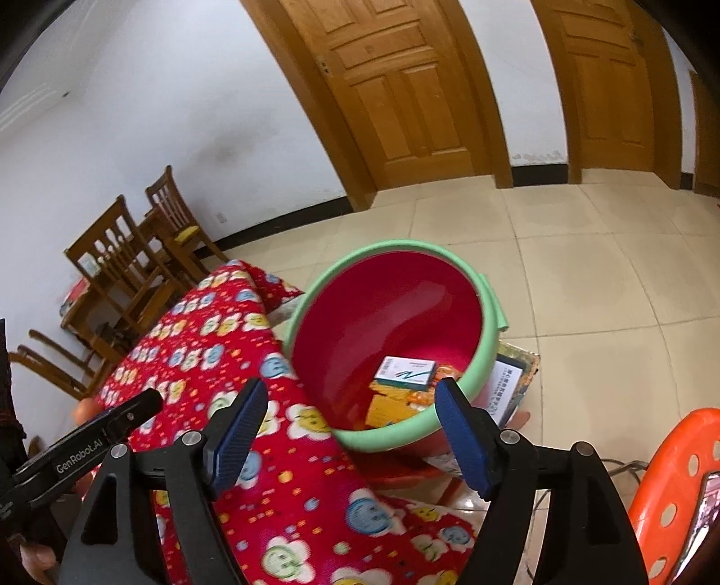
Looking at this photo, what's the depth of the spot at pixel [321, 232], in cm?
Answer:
170.3 centimeters.
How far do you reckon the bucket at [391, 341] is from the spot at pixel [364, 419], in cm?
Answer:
13.4 centimeters.
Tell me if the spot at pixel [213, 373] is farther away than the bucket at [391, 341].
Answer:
Nope.
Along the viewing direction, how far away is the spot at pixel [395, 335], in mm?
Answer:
450 millimeters.
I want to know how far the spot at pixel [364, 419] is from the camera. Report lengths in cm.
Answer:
41.3 centimeters.
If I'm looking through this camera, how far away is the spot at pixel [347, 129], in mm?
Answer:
1447 millimeters.
